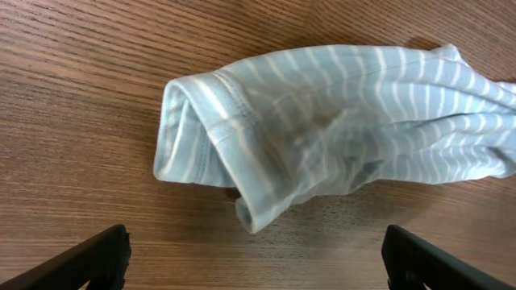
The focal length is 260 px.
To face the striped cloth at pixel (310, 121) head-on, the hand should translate 30mm to the right and 20mm up.
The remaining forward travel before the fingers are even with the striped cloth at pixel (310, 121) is 68mm.
